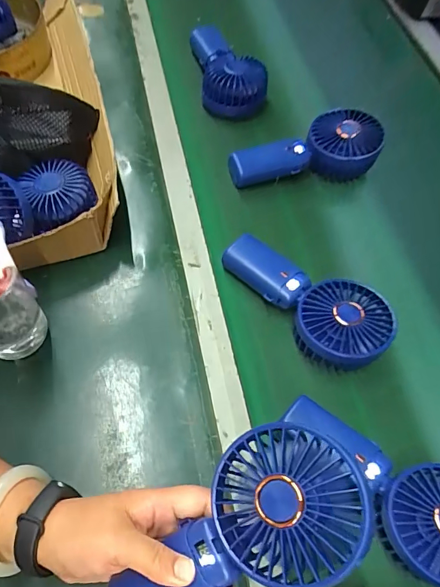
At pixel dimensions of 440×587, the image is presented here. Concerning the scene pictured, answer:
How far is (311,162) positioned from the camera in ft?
1.761

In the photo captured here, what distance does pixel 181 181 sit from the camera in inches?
20.70

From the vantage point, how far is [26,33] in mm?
572

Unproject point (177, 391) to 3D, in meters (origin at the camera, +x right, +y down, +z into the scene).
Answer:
(-0.041, 0.093, 0.363)

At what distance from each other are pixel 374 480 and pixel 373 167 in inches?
15.83

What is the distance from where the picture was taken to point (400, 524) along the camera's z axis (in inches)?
11.84

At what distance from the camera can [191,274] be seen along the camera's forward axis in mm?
446

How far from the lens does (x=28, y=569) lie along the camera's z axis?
232 mm

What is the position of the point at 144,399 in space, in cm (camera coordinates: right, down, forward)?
(-7.1, 10.0, 35.5)

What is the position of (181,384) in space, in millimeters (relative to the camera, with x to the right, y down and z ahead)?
(-37, 88, 367)

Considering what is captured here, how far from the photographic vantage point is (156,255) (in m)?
0.442

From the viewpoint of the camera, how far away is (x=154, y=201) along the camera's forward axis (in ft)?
1.598

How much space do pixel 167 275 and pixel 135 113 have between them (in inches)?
10.43

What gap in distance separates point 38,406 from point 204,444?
165 mm

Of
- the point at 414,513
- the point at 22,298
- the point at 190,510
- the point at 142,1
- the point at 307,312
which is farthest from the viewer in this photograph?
the point at 142,1

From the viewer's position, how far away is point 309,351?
15.83 inches

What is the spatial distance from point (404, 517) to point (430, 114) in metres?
0.550

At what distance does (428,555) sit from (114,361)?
0.297 meters

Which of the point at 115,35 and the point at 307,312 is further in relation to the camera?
the point at 115,35

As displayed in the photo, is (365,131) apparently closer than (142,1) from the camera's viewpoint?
Yes

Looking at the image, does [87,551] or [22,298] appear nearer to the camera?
[87,551]

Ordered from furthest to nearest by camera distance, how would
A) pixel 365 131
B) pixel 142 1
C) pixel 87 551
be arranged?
pixel 142 1
pixel 365 131
pixel 87 551

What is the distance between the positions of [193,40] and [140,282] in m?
0.433
